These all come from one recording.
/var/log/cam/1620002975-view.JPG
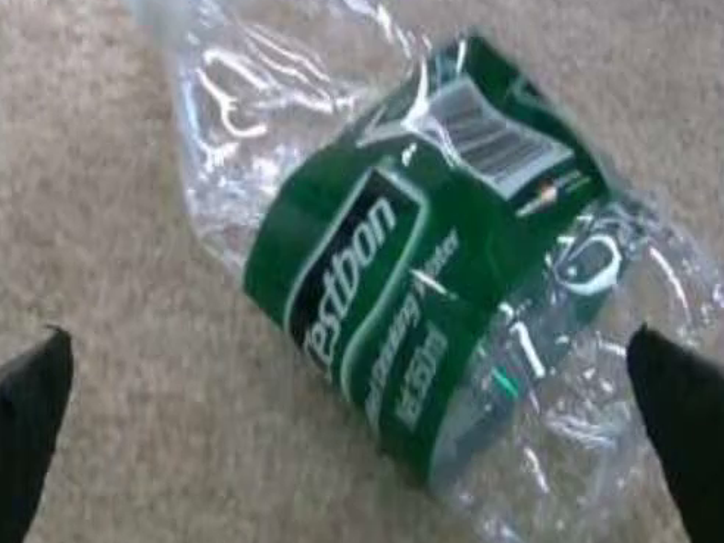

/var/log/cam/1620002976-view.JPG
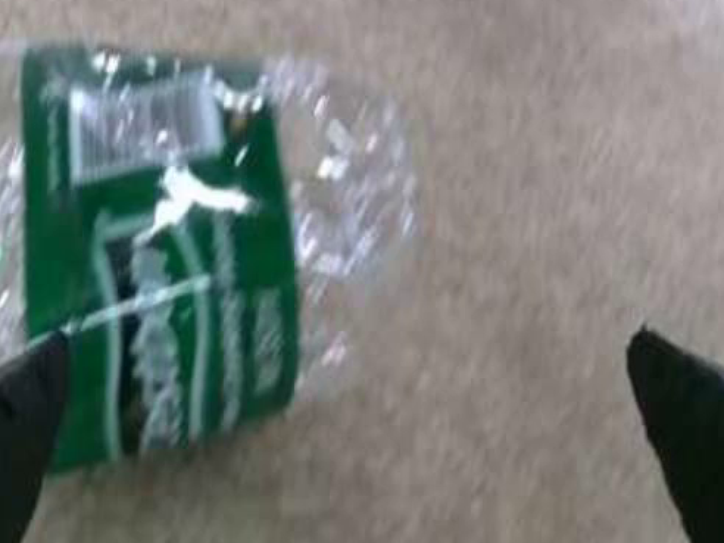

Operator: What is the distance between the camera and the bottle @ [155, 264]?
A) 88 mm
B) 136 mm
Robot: B
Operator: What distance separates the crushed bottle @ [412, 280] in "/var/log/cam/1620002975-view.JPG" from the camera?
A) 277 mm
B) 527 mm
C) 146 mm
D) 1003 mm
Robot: C
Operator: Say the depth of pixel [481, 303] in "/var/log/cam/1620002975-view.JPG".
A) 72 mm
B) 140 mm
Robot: B
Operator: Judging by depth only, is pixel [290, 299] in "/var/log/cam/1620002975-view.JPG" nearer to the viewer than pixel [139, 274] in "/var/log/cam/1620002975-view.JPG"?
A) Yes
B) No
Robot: A
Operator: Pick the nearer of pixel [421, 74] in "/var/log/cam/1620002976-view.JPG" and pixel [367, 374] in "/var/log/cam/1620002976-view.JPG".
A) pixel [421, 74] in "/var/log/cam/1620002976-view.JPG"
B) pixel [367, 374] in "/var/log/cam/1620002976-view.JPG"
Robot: B
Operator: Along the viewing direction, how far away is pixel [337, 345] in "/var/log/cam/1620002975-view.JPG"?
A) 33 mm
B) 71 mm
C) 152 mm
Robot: C
